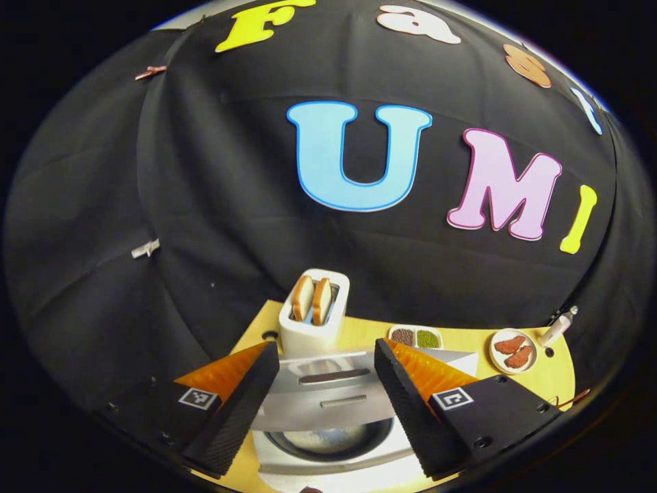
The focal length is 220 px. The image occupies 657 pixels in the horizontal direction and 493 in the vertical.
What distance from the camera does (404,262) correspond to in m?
0.56

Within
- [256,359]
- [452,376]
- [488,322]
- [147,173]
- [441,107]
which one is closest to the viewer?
[452,376]

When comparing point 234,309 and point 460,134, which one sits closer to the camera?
point 460,134

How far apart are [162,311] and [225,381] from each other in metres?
0.77

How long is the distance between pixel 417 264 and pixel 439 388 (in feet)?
1.68

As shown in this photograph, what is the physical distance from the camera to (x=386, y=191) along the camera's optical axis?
0.49 meters

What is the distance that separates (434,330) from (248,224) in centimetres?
63.8

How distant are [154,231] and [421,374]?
77.9 cm

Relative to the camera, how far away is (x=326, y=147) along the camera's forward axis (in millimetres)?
460

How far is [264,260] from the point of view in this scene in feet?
2.03

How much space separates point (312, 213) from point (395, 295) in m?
0.35

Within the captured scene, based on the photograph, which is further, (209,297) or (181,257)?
(209,297)

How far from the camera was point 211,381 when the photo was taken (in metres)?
0.08

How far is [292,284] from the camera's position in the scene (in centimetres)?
65.1

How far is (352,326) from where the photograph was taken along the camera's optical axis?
59.5 cm

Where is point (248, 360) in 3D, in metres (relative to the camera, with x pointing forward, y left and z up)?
(0.112, 0.050, -0.080)

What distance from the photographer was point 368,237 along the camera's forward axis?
1.793 ft

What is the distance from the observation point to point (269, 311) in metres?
0.63

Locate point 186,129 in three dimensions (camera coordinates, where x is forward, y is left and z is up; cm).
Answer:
(43.2, 39.4, 37.6)

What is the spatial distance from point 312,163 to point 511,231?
572 millimetres

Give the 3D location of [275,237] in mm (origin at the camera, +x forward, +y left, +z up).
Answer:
(581, 144, 29)

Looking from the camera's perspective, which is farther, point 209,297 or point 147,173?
point 209,297

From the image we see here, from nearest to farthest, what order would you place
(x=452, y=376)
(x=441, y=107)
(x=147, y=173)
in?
(x=452, y=376), (x=441, y=107), (x=147, y=173)
